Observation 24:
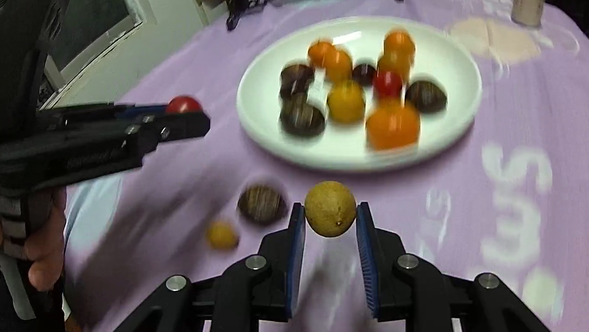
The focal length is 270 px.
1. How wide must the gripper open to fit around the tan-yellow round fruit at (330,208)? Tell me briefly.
Around 0.023 metres, I'd say.
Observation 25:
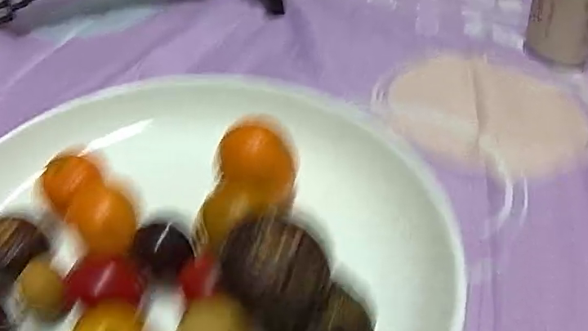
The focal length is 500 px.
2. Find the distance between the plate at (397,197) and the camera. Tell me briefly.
Approximately 0.221 metres.
